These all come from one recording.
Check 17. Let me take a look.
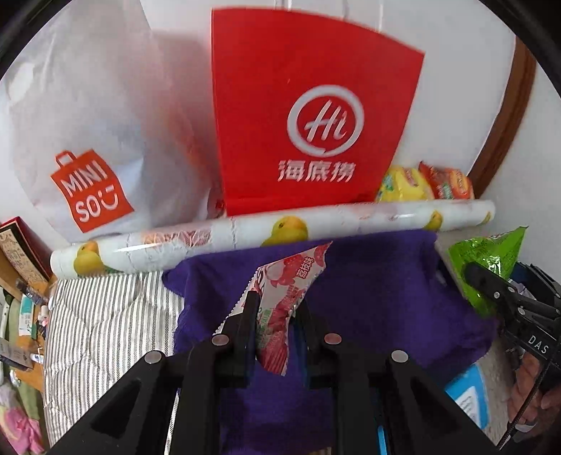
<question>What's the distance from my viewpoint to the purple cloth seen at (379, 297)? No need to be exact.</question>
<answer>Approximately 9 inches.</answer>
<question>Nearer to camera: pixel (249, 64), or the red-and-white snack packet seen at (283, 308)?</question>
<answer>The red-and-white snack packet seen at (283, 308).</answer>
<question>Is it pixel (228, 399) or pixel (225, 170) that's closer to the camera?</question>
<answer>Pixel (228, 399).</answer>
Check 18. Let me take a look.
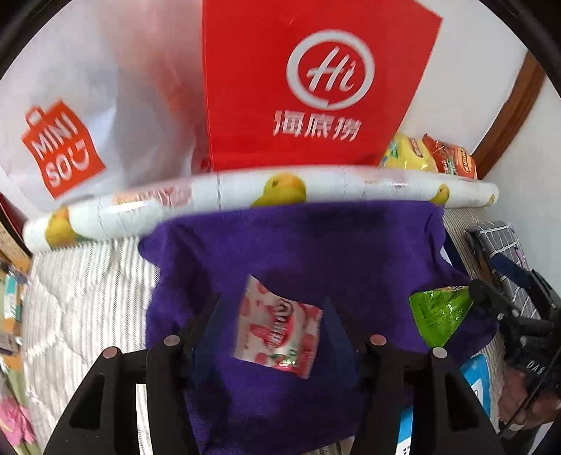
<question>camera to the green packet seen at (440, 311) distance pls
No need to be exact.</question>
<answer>Approximately 7 inches.</answer>
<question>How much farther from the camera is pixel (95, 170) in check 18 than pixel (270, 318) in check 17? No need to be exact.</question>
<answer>2 inches.</answer>
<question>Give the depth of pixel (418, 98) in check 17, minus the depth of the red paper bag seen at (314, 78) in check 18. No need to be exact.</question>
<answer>5 inches.</answer>
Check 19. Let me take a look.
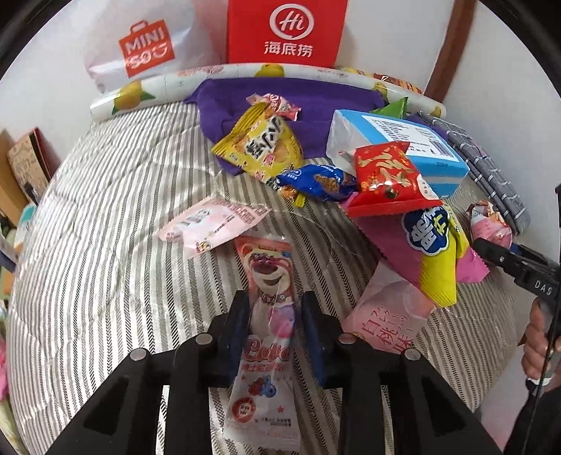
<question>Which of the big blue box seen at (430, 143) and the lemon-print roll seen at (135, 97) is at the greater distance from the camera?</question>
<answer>The lemon-print roll.</answer>
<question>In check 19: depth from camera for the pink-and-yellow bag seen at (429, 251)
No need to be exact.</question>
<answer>Approximately 4 inches.</answer>
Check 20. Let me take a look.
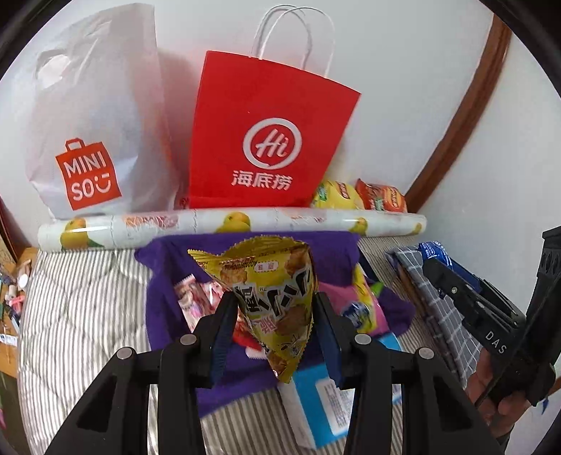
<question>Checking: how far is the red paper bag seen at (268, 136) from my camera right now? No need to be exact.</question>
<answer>Approximately 11 inches.</answer>
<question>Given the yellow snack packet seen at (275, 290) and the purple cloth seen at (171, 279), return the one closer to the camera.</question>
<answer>The yellow snack packet.</answer>
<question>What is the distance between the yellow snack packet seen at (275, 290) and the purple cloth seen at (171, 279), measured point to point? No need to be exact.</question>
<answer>Approximately 8 inches.</answer>
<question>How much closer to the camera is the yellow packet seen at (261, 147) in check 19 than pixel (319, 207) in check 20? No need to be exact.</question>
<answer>11 inches.</answer>
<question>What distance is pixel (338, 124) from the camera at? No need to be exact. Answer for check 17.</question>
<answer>Approximately 8 inches.</answer>
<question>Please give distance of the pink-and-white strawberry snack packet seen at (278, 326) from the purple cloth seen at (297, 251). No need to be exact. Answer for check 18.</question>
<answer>Approximately 3 inches.</answer>
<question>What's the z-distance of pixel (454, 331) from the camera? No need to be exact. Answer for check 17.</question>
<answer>Approximately 8 inches.</answer>
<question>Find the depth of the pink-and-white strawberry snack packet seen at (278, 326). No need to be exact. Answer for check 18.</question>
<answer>Approximately 6 inches.</answer>
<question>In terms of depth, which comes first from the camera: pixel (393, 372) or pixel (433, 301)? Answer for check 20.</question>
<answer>Pixel (393, 372).</answer>
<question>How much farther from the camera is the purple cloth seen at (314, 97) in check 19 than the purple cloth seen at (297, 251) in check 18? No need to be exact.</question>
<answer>5 inches.</answer>
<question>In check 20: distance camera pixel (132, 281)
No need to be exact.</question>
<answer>Approximately 10 inches.</answer>
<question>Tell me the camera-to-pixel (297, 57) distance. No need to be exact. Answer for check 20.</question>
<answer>Approximately 12 inches.</answer>
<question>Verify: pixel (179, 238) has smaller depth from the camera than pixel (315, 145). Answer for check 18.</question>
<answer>Yes.</answer>
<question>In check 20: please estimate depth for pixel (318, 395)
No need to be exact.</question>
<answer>Approximately 6 inches.</answer>
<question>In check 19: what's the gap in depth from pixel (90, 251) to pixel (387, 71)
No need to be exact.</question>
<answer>Approximately 14 inches.</answer>
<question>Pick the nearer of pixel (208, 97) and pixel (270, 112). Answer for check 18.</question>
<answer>Pixel (208, 97).</answer>
